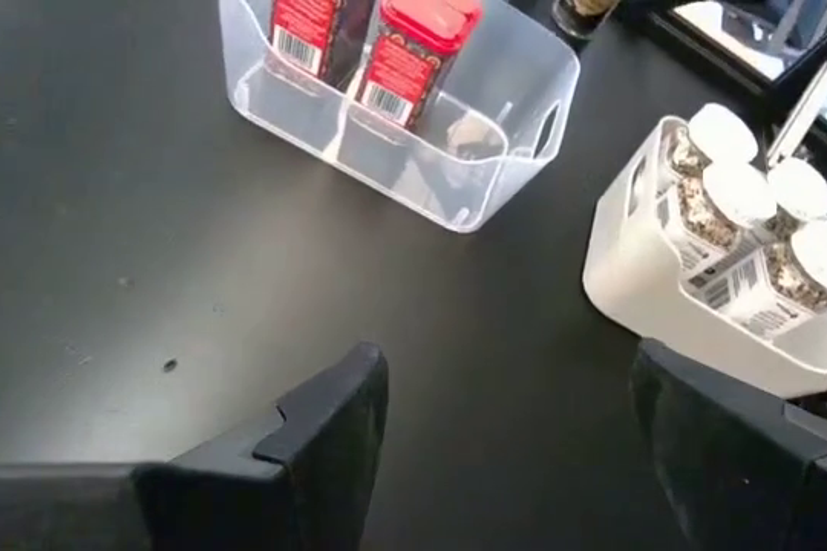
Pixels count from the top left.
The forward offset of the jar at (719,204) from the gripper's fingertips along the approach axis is 0.177 m.
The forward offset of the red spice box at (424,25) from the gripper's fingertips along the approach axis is 0.205 m.
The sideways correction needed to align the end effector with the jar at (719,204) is 0.132 m to the right.
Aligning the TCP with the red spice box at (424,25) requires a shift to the left.
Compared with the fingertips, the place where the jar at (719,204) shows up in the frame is higher.
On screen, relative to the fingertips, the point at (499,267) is higher.
